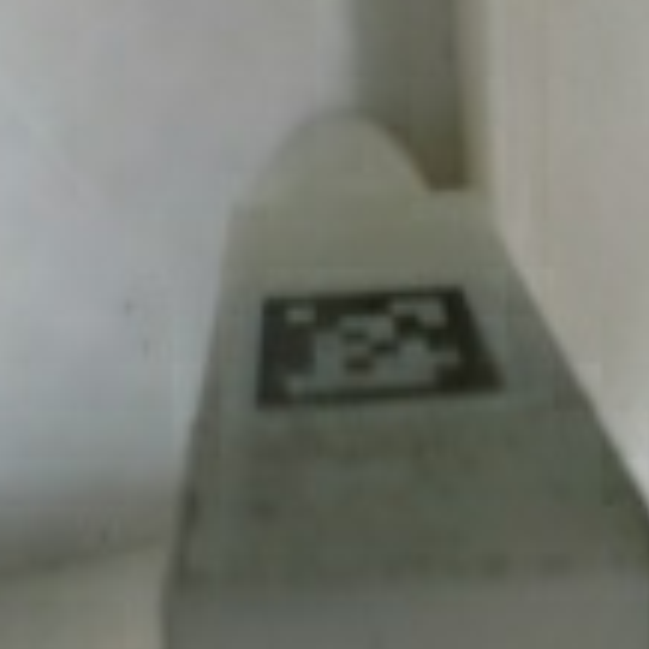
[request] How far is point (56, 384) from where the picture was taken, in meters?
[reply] Depth: 0.146m.
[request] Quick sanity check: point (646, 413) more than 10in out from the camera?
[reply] No.
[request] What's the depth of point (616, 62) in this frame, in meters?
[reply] Looks like 0.116m.
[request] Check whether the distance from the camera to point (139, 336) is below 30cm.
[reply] Yes.
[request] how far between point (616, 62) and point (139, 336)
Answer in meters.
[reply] It's about 0.073m.
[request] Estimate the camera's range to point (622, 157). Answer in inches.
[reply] Estimated at 4.7in.
